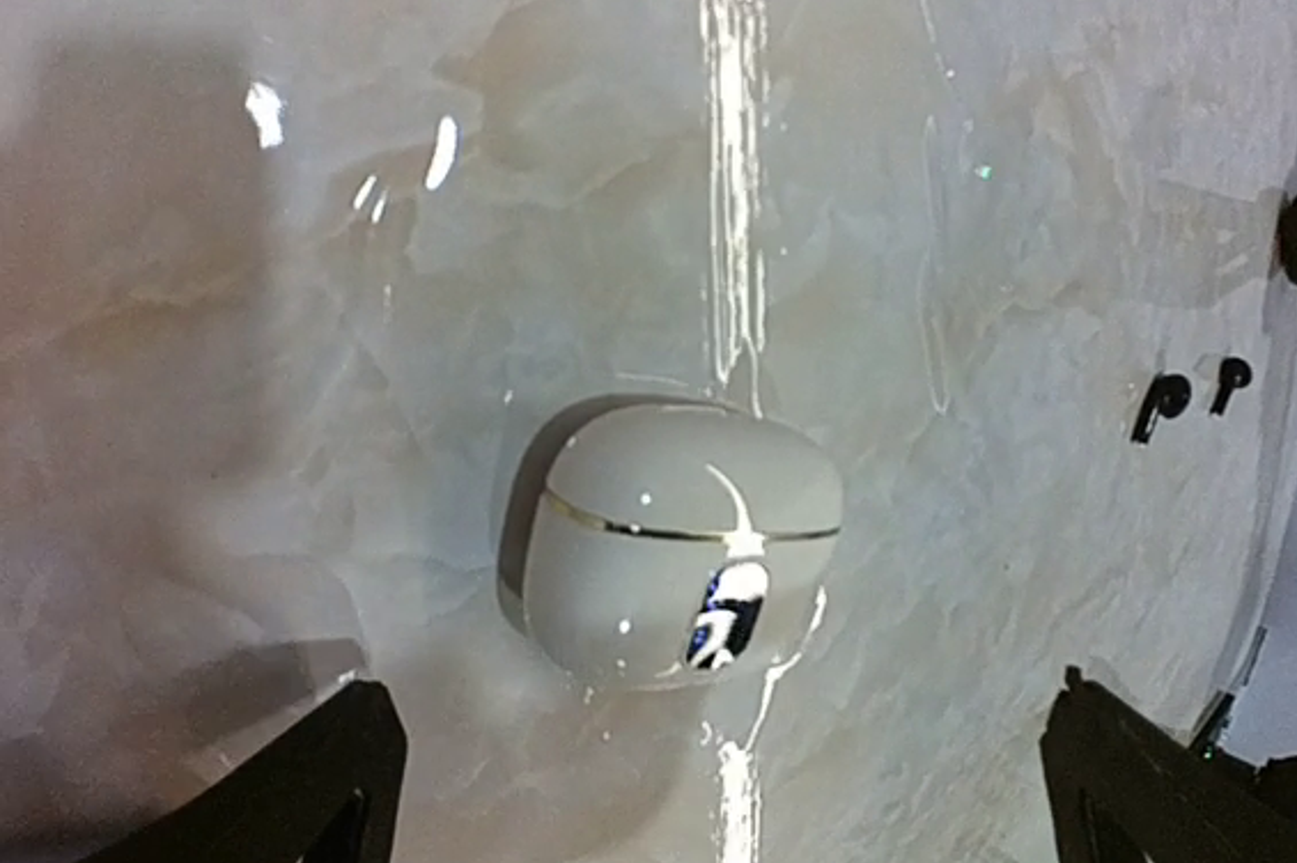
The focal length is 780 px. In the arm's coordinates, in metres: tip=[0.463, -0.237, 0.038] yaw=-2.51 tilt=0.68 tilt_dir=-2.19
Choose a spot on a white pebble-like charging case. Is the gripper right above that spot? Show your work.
White pebble-like charging case: at (687, 524)
Where the gripper would land: (646, 673)
Offset right in the image: about 0.008 m
Offset up in the image: about 0.023 m
Image right, in the arm's axes = (cos(yaw), sin(yaw)) = (cos(-2.51), sin(-2.51)) = (-0.807, -0.590)
Image up, in the arm's axes = (-sin(yaw), cos(yaw)) = (0.590, -0.807)
Move = offset right * image right + offset up * image up = 0.008 * (-0.807, -0.590) + 0.023 * (0.590, -0.807) = (0.007, -0.023) m
Target = tip + move = (0.463, -0.237) + (0.007, -0.023) = (0.470, -0.260) m
Length of the move = sqrt(0.007^2 + (-0.023)^2) = 0.024 m
Lined up (within 0.02 m)? 0.024 >= 0.02, so no
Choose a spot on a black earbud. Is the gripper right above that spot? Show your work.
Black earbud: at (1167, 402)
Where the gripper would land: (646, 673)
Offset right in the image: about 0.229 m
Offset up in the image: about -0.009 m (measured parallel to the ground, though from here the point appears above the landing spot)
Image right, in the arm's axes = (cos(yaw), sin(yaw)) = (cos(-2.51), sin(-2.51)) = (-0.807, -0.590)
Image up, in the arm's axes = (-sin(yaw), cos(yaw)) = (0.590, -0.807)
Move = offset right * image right + offset up * image up = 0.229 * (-0.807, -0.590) + (-0.009) * (0.590, -0.807) = (-0.190, -0.128) m
Target = tip + move = (0.463, -0.237) + (-0.190, -0.128) = (0.273, -0.365) m
Length of the move = sqrt((-0.190)^2 + (-0.128)^2) = 0.229 m
Lined up (within 0.02 m)? 0.229 >= 0.02, so no
